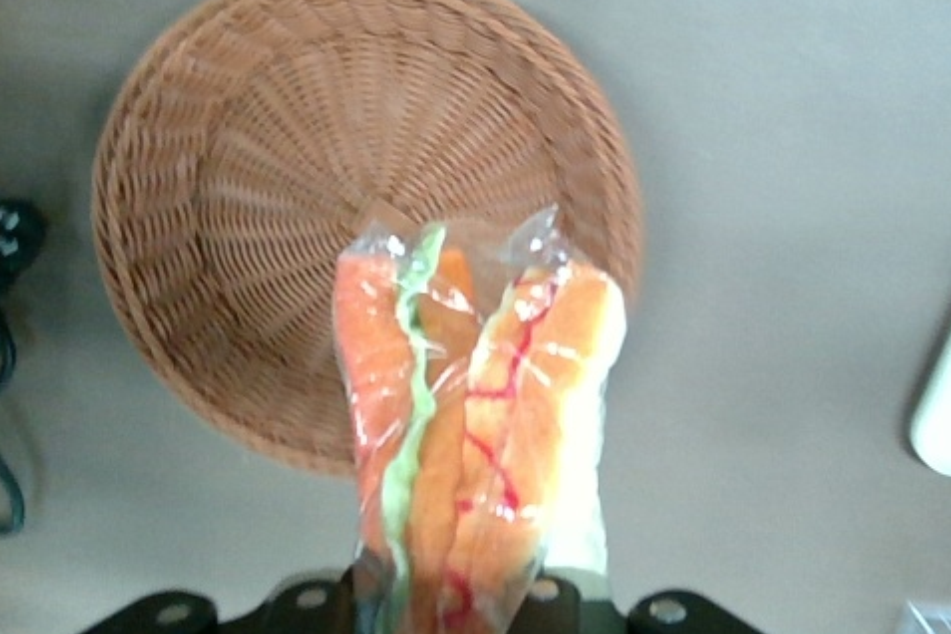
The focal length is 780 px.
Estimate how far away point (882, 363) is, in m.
0.51
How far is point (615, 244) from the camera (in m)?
0.42
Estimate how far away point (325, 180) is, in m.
0.44
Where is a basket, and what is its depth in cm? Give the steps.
Location: (335, 94)
Opposite edges: (128, 331), (568, 52)
Size in pixels = √((568 − 128)² + (331 − 52)²) = 521 px
Actual size ≈ 28.2 cm
Distance = focal length × actual size / size in pixels = 780 × 28.2 / 521 = 42.2 cm
